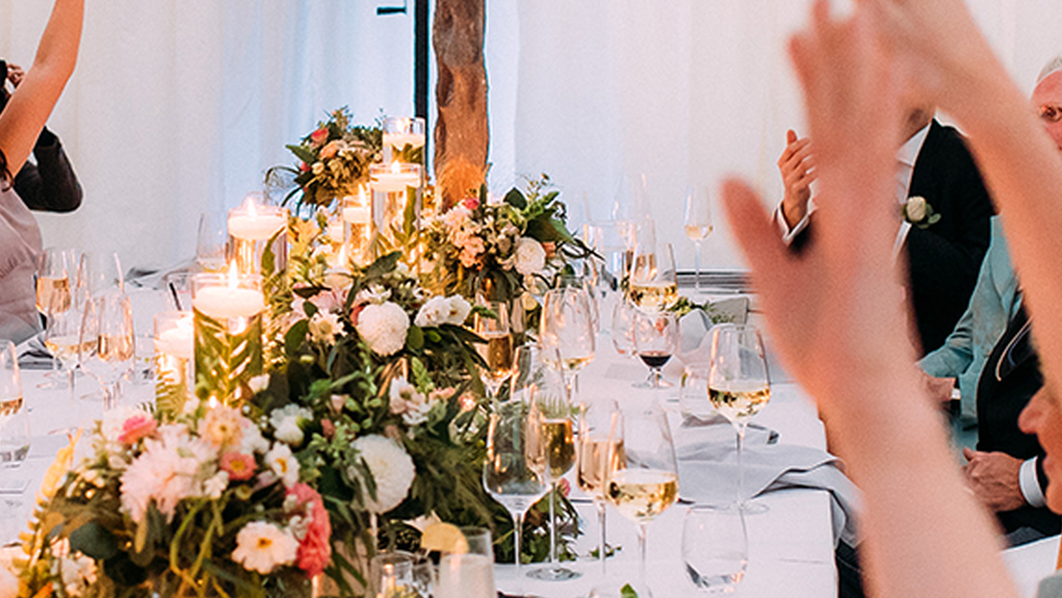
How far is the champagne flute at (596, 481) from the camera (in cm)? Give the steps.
Opposite edges: (614, 402), (603, 562)
True size ≈ 21.7 cm
Size in the image = sqrt((614 - 603)^2 + (562 - 402)^2) = 160 px
Focal length ≈ 1950 px
Depth = focal length * true size / size in the image = 1950 * 21.7 / 160 = 264.5 cm
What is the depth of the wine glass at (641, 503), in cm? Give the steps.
Opposite edges: (659, 403), (642, 590)
True size ≈ 25.4 cm
Size in the image = sqrt((659 - 642)^2 + (590 - 403)^2) = 188 px
Depth = focal length * true size / size in the image = 1950 * 25.4 / 188 = 263.5 cm
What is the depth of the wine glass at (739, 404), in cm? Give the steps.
Opposite edges: (719, 324), (744, 501)
True size ≈ 30.5 cm
Size in the image = sqrt((744 - 719)^2 + (501 - 324)^2) = 179 px
Depth = focal length * true size / size in the image = 1950 * 30.5 / 179 = 332.3 cm
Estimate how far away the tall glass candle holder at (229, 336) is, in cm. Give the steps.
Opposite edges: (230, 281), (233, 406)
True size ≈ 17.5 cm
Size in the image = sqrt((233 - 230)^2 + (406 - 281)^2) = 125 px
Depth = focal length * true size / size in the image = 1950 * 17.5 / 125 = 273.0 cm
